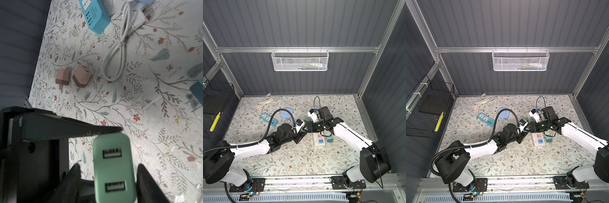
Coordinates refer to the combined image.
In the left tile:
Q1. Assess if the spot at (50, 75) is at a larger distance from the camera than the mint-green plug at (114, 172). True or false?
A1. True

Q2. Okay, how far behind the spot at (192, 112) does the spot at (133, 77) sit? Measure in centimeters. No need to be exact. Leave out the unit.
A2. 7

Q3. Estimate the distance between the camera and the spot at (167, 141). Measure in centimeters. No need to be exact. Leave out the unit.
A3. 21

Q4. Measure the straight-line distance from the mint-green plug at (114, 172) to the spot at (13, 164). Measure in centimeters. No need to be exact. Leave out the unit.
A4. 8

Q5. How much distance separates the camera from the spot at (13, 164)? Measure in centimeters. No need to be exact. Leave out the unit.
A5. 10

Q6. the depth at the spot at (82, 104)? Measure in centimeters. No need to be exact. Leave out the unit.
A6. 37

